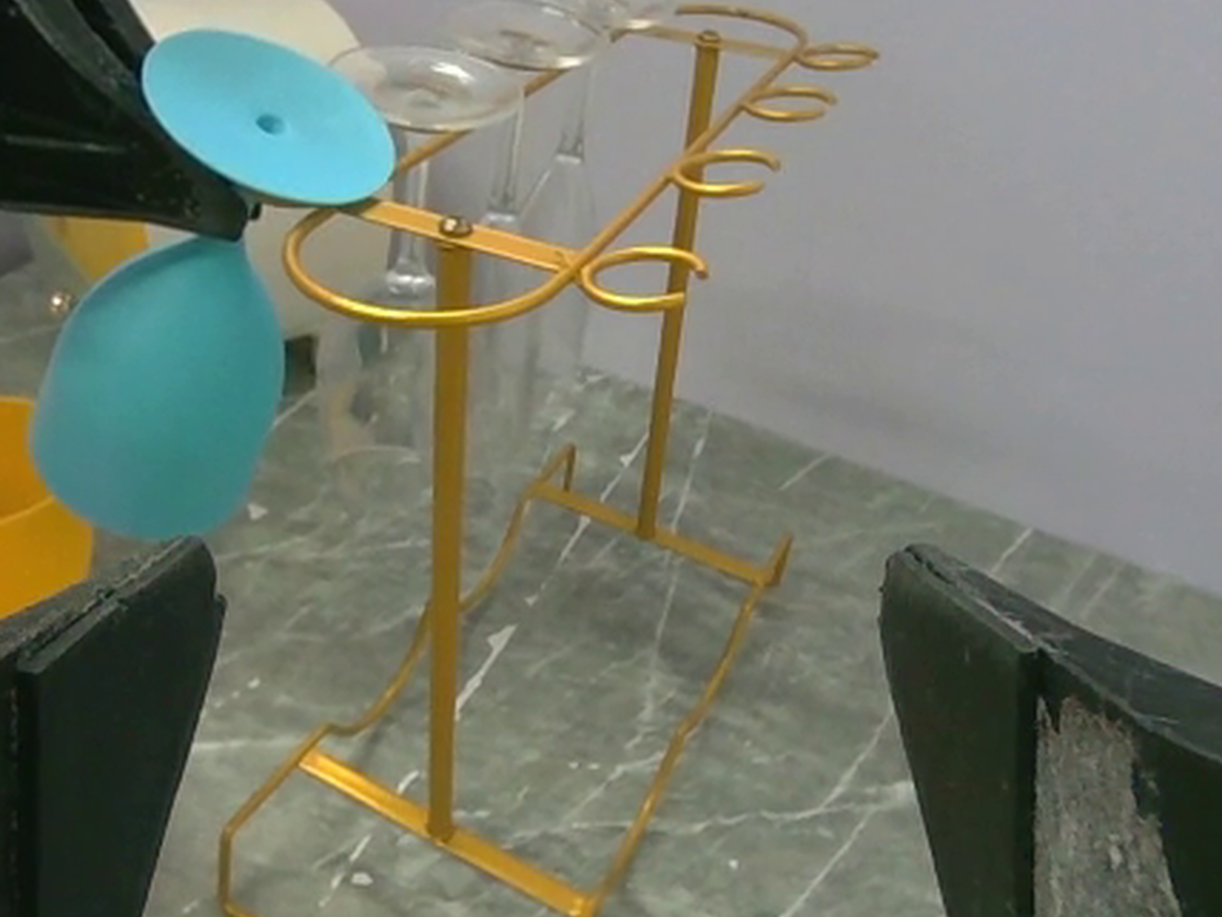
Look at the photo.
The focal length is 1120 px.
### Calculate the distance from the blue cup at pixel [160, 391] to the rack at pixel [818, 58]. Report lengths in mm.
Looks like 298 mm.

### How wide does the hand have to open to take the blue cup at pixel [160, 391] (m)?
My estimate is 0.073 m.

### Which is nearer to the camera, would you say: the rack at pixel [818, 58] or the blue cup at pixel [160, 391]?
That would be the blue cup.

